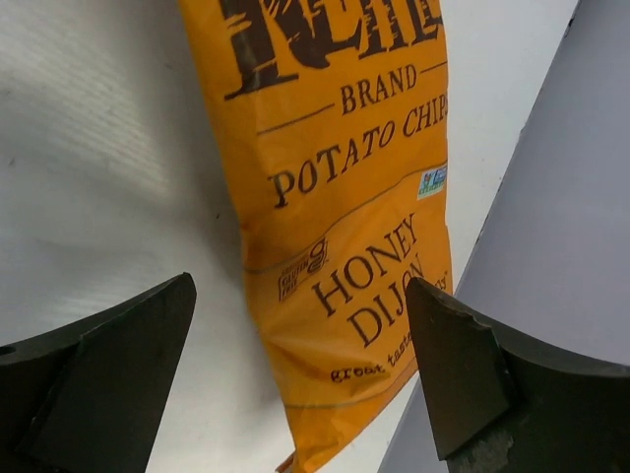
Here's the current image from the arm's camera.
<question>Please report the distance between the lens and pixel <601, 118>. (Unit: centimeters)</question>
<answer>around 35.4 centimeters</answer>
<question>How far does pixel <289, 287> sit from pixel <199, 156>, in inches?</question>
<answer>around 2.8 inches</answer>
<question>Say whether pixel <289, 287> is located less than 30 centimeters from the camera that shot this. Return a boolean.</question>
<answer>true</answer>
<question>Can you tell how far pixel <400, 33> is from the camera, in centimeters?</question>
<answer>around 16.4 centimeters</answer>
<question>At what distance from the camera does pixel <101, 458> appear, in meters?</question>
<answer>around 0.088 meters</answer>
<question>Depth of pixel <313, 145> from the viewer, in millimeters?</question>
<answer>around 139 millimeters</answer>
